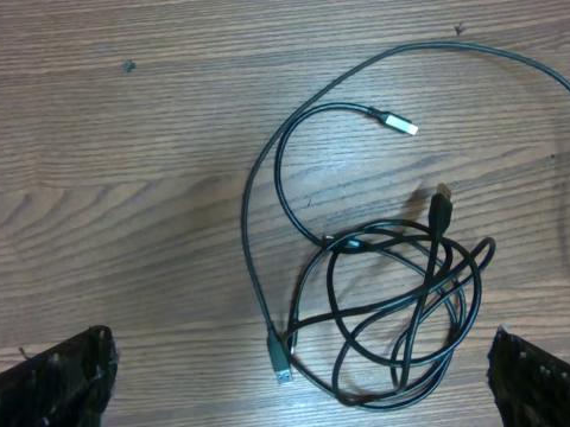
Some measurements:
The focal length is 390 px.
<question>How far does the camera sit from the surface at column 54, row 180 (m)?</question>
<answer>around 0.312 m</answer>
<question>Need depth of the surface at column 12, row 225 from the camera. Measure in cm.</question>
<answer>around 31.5 cm</answer>
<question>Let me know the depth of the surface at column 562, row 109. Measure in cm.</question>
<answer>around 31.0 cm</answer>
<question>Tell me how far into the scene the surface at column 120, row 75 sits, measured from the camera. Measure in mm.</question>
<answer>around 305 mm</answer>
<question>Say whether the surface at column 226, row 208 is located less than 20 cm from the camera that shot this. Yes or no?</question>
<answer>no</answer>
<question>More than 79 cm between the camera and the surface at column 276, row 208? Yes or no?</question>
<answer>no</answer>
